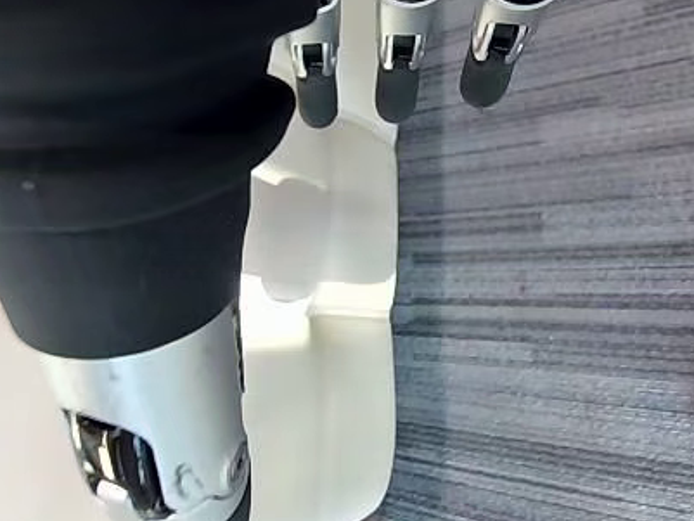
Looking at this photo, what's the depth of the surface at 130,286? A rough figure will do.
About 6 centimetres.
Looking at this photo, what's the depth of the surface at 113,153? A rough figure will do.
About 5 centimetres.
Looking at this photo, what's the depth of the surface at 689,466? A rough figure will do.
About 55 centimetres.
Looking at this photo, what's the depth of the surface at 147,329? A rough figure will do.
About 6 centimetres.
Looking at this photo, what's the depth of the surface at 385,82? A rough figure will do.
About 18 centimetres.
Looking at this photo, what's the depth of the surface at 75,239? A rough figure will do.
About 5 centimetres.
